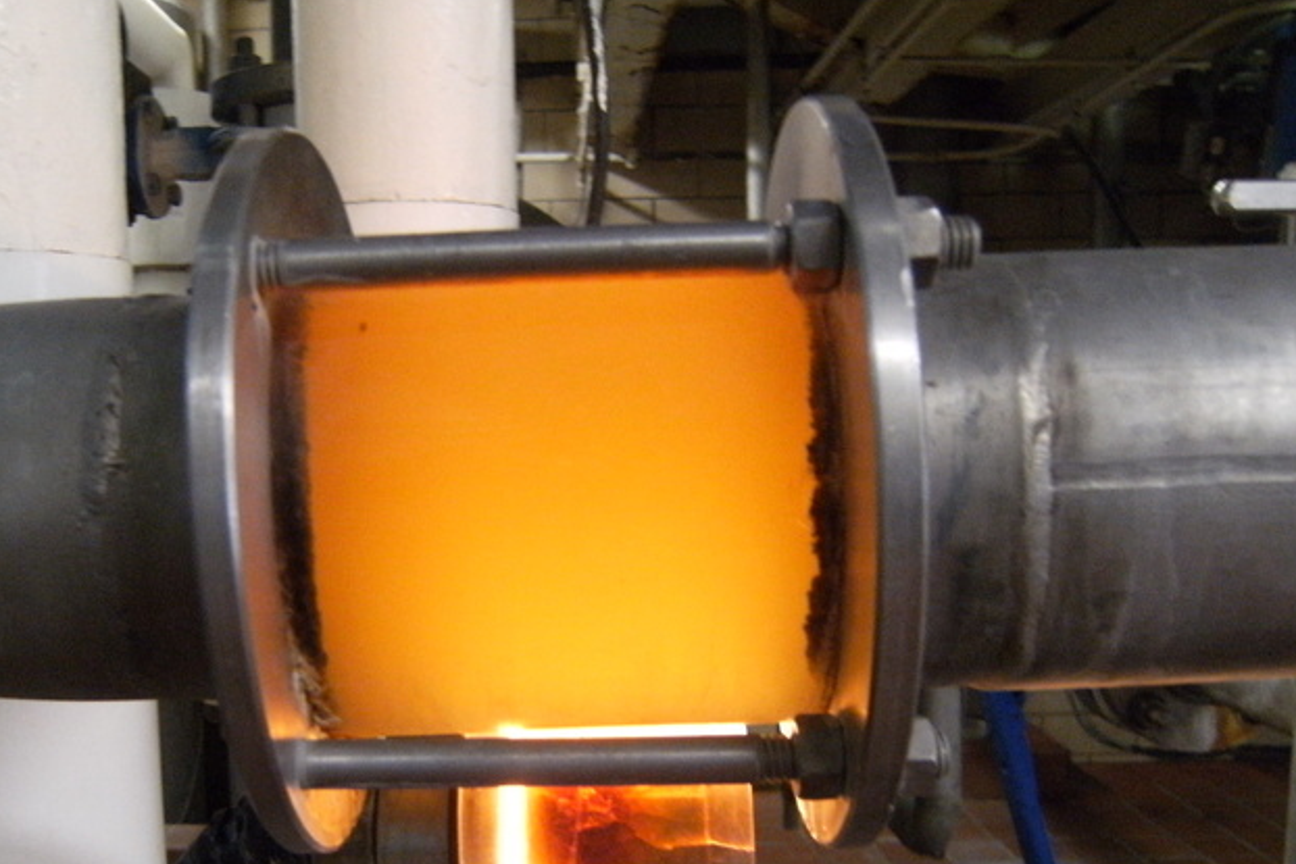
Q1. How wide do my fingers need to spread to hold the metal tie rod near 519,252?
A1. 1.2 centimetres

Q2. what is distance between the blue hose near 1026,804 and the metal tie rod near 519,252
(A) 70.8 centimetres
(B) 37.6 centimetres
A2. A

